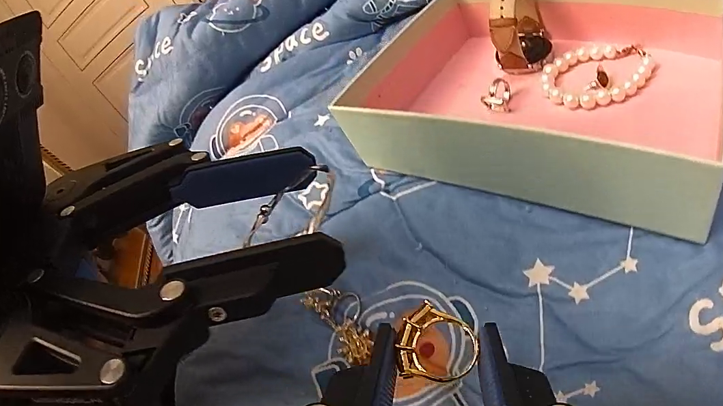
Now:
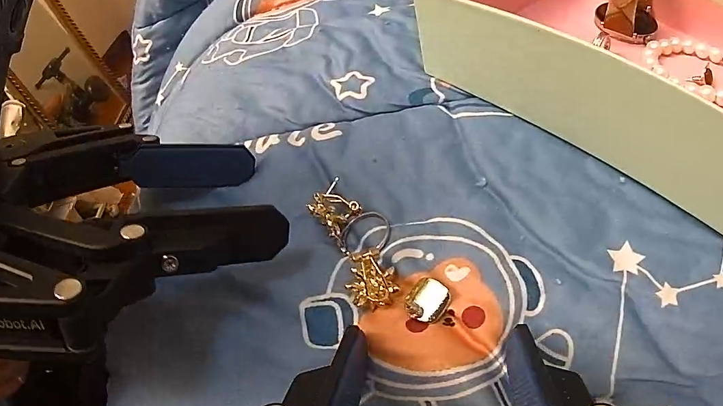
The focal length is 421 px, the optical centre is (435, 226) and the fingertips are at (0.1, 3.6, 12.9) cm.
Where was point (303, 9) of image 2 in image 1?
[263, 136]
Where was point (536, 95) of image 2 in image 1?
[444, 164]
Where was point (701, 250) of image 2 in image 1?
[608, 245]
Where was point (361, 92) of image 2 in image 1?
[322, 199]
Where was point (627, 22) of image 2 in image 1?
[519, 58]
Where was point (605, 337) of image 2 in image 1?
[531, 340]
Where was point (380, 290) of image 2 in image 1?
[361, 348]
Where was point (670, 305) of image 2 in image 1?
[583, 300]
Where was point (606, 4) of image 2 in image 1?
[496, 50]
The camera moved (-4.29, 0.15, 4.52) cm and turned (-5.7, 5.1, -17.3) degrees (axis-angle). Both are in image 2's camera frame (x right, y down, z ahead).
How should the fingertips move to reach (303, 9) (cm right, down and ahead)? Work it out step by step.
Match in image 1: (263, 136)
Lens distortion: too large to triangulate
Depth by eye ≈ 23.6 cm
Right of the camera ≈ -8.5 cm
Down from the camera ≈ -14.1 cm
Offset = (right, down, depth) - fingertips = (-8.5, -14.1, 23.6) - (0.1, 3.6, 12.9) = (-8.6, -17.7, 10.7) cm
Between the fingers? no
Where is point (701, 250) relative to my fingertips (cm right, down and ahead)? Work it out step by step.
Match in image 1: (608, 245)
Lens distortion: too large to triangulate
Depth by eye ≈ 13.4 cm
Right of the camera ≈ 9.9 cm
Down from the camera ≈ 0.9 cm
Offset = (right, down, depth) - fingertips = (9.9, 0.9, 13.4) - (0.1, 3.6, 12.9) = (9.8, -2.7, 0.5) cm
Between the fingers? no
